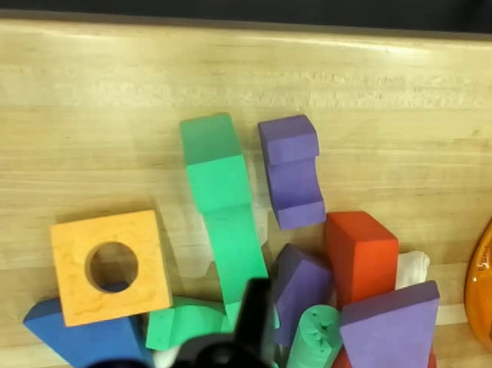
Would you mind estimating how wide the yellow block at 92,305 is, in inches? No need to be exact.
3 in
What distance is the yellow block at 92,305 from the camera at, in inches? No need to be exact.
16 in
